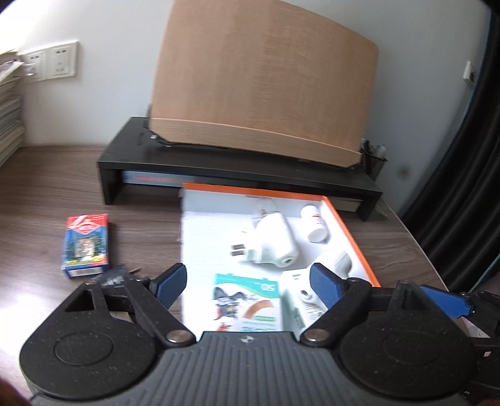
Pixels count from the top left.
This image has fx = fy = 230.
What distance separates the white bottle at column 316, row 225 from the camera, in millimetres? 339 millimetres.
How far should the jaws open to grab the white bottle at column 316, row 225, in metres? 0.034 metres.
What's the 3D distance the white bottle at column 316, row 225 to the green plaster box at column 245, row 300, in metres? 0.173 metres.
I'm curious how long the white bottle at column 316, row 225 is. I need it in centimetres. 6.4 centimetres.
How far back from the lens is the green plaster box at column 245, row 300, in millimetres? 217 millimetres.
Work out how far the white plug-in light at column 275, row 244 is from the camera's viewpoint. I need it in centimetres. 27.1 centimetres.
